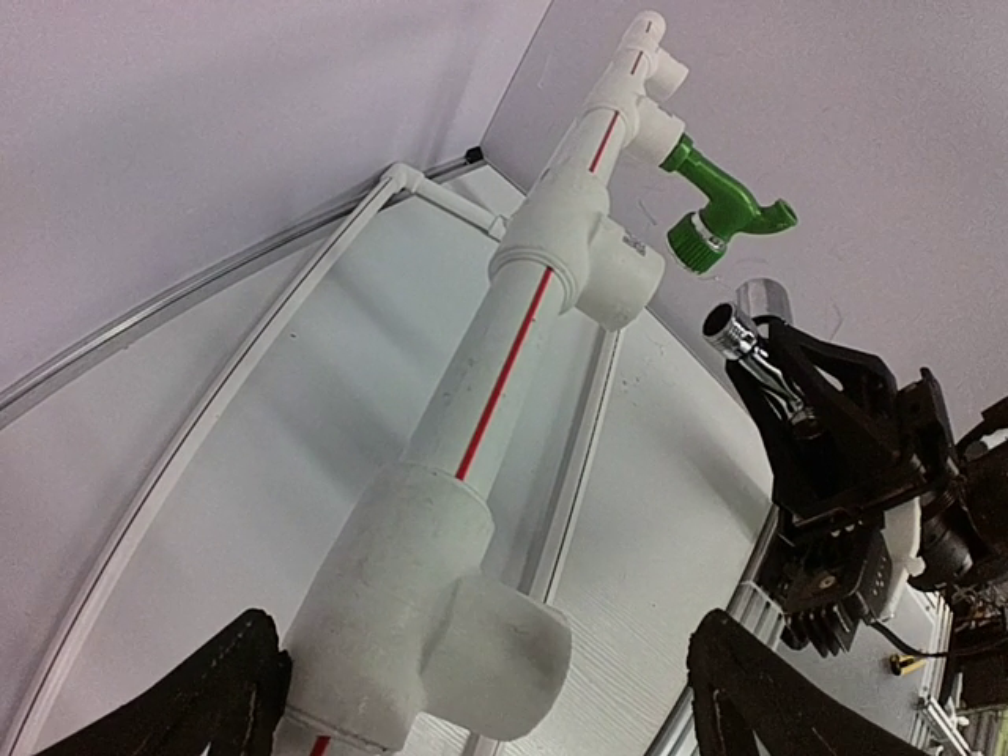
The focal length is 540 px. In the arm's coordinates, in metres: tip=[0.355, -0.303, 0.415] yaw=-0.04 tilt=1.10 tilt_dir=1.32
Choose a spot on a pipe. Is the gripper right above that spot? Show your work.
Pipe: pixel (520, 315)
Going straight down, the gripper lands at: (468, 646)
Gap right in the picture: about 0.013 m
Gap up in the picture: about 0.094 m
Picture right, in the arm's axes = (cos(yaw), sin(yaw)) = (cos(-0.04), sin(-0.04)) = (0.999, -0.040)
Picture up, in the arm's axes = (-sin(yaw), cos(yaw)) = (0.040, 0.999)
Move = gap right * picture right + gap up * picture up = 0.013 * (0.999, -0.040) + 0.094 * (0.040, 0.999) = (0.017, 0.093) m
Target = tip + move = (0.355, -0.303) + (0.017, 0.093) = (0.372, -0.210) m
Distance to move = sqrt(0.017^2 + 0.093^2) = 0.095 m
Lined up (within 0.02 m)? 0.095 >= 0.02, so no
